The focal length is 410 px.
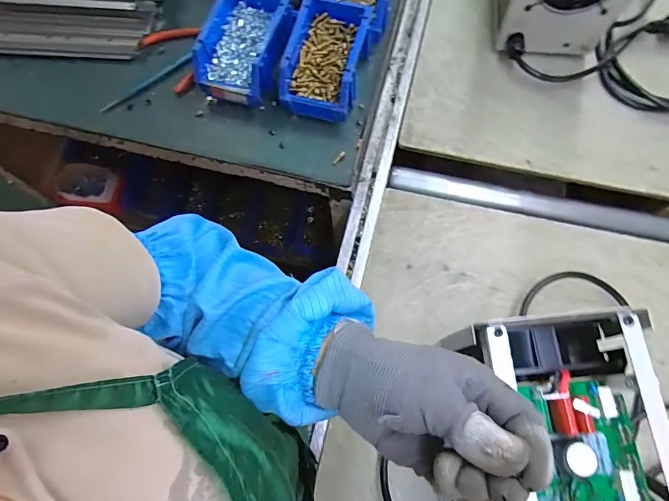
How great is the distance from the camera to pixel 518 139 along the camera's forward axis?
0.618 meters

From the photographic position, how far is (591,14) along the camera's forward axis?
57.9 centimetres

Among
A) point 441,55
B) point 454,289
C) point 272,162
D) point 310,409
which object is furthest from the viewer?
point 441,55

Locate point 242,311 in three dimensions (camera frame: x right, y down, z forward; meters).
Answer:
(-0.066, 0.045, 0.297)

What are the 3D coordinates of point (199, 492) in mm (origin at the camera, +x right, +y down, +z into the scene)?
(-72, 130, 214)

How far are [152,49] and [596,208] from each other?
738 mm

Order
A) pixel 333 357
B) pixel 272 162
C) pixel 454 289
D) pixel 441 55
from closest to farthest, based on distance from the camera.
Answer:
pixel 333 357 < pixel 454 289 < pixel 272 162 < pixel 441 55

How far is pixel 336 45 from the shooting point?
0.617m

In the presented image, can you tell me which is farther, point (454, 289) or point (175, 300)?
point (454, 289)

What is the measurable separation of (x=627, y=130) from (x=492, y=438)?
61.5 cm

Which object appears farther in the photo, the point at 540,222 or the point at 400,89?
the point at 400,89

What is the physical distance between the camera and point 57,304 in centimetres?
20.3

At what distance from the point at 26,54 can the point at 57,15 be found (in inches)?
3.16

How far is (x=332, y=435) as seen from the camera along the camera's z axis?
0.493 m

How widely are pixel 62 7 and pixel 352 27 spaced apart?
0.474 meters

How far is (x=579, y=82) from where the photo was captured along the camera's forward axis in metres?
0.630

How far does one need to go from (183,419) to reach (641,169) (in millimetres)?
680

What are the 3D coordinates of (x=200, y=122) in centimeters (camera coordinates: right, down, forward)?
(-20.1, -19.3, 63.9)

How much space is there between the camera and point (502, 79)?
0.647 m

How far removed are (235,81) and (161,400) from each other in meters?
0.522

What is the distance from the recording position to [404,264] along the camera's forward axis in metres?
0.561

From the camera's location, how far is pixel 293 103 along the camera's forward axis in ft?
1.976

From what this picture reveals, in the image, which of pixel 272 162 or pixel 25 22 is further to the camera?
pixel 25 22
